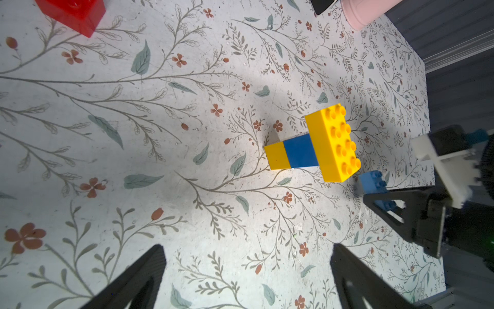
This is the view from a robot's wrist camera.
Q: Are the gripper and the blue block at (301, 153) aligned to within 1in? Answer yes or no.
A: No.
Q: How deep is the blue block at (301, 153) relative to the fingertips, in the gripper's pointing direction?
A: 9.8cm.
